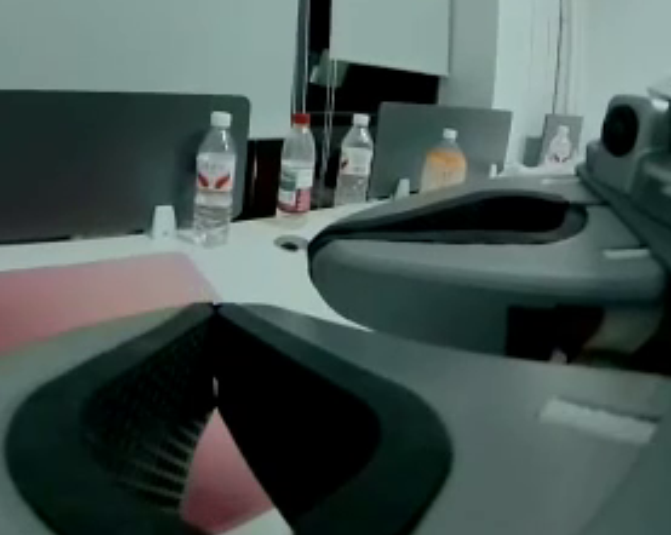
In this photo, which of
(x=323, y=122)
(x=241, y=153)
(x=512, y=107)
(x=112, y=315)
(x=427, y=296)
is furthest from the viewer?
(x=512, y=107)

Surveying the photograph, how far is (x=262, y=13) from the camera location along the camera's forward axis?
70.8 cm

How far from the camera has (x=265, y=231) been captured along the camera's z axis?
0.699 meters

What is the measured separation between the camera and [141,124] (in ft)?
1.551

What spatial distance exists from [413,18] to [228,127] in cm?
101.9

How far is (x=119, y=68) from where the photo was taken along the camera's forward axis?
55.3 cm

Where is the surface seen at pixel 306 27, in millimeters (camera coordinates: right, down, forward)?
(-43, -603, 810)

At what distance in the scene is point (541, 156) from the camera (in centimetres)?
172.0

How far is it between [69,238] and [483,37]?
1532 mm

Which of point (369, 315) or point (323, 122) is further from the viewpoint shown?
point (323, 122)

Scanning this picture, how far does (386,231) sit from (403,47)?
1.293m

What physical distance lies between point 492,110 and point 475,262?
1.285m

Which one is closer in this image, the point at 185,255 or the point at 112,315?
the point at 112,315

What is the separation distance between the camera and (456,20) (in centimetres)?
129.6

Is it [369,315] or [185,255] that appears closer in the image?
[369,315]

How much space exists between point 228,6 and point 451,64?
1059 mm

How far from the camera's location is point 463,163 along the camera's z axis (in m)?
0.889

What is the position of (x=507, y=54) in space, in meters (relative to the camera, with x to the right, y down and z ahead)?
(0.754, -0.786, 1.342)

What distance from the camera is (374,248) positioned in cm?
12.1

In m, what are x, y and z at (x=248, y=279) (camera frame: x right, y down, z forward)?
(-0.124, 0.021, 0.540)

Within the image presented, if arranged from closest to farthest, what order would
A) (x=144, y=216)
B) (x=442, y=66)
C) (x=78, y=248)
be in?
(x=78, y=248)
(x=144, y=216)
(x=442, y=66)

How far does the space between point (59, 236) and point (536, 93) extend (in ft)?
6.956

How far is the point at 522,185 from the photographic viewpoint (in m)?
0.138
